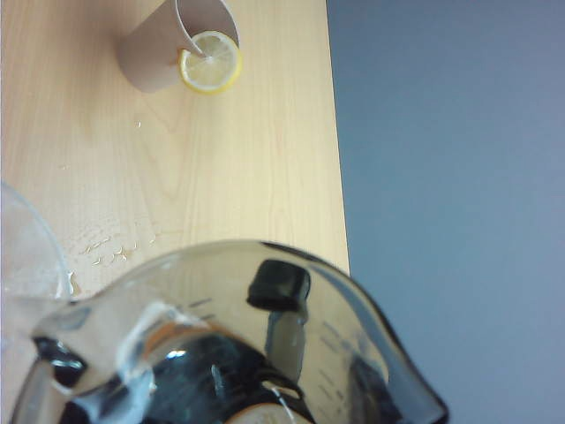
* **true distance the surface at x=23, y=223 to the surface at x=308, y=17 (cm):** 63.6
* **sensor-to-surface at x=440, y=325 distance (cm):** 57.9
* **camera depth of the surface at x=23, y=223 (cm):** 27.7
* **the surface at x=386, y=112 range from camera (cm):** 70.3
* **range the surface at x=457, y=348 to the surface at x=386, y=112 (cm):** 39.5
